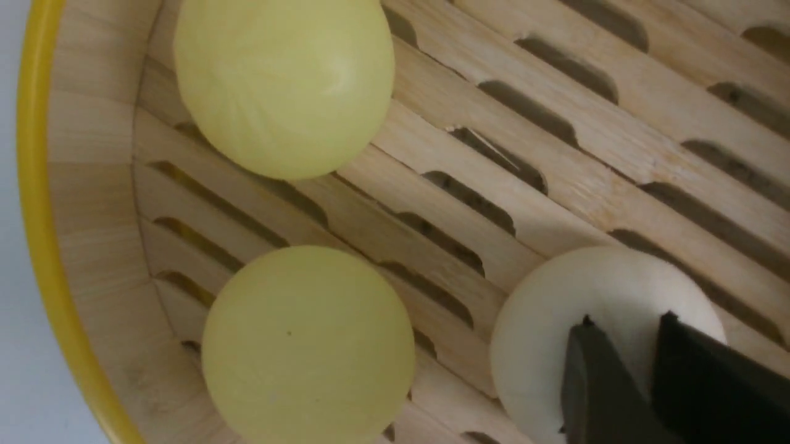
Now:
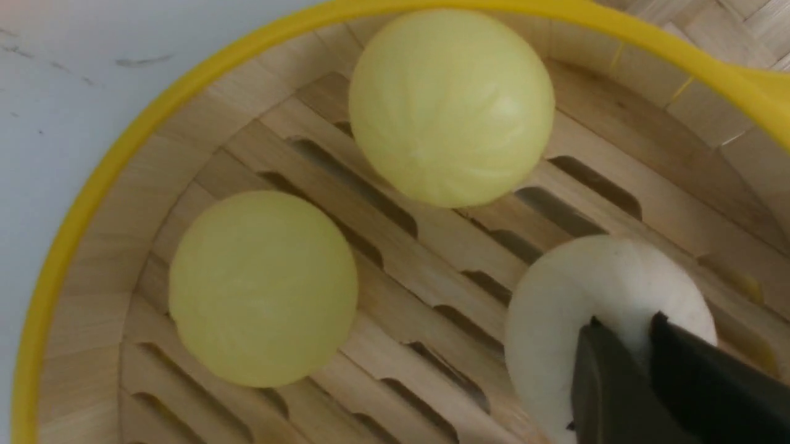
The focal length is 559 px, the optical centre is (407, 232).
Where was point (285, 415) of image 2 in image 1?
[323, 223]
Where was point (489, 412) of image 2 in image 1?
[546, 192]
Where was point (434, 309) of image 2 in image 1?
[480, 88]
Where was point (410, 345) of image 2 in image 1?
[454, 132]
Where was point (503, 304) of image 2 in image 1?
[560, 71]
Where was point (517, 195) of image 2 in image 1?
out of view
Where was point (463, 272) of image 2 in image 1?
[514, 41]
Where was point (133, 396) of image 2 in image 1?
[154, 220]
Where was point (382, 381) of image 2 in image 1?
[427, 175]
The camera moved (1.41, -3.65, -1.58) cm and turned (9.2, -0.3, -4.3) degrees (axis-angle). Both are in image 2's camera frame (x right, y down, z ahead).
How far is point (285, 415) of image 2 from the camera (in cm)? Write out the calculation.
Same point in image 1: (323, 223)
Lens distortion: small
Without the rotation = (323, 223) rotated by (-9.2, 0.3, 4.3) degrees = (323, 307)
Shift in y = 307 - 415 = -108 px
Pixels from centre = 307 - 232 = 75 px
Depth = (focal length × move down - pixels from centre × move ahead) / shift = (559 × (-3.65) - 75 × (-1.58)) / (-108) = (-2040.35 - (-118.5)) / (-108) = -1921.85 / (-108) = 17.8 cm
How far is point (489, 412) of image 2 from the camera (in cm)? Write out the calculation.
Same point in image 1: (546, 192)
Lens distortion: small
Without the rotation = (546, 192) rotated by (-9.2, 0.3, 4.3) degrees = (549, 293)
Shift in y = 293 - 412 = -119 px
Pixels from centre = 293 - 232 = 61 px
Depth = (focal length × move down - pixels from centre × move ahead) / shift = (559 × (-3.65) - 61 × (-1.58)) / (-119) = (-2040.35 - (-96.38)) / (-119) = -1943.97 / (-119) = 16.3 cm
